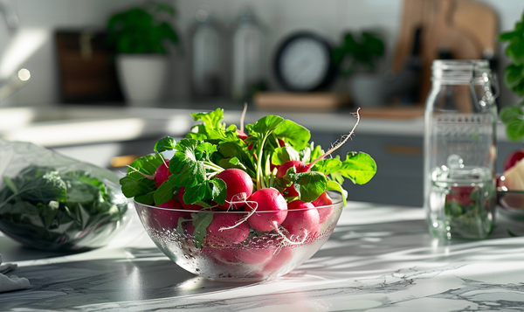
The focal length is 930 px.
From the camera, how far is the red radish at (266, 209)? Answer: Approximately 0.819 m.
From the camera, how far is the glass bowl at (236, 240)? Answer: Approximately 0.827 m.
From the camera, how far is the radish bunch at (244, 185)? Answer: Approximately 0.822 m.
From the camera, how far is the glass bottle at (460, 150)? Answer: Approximately 1.104 m.
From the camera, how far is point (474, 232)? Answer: Approximately 1.045 m.
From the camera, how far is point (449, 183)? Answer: Approximately 1.042 m.
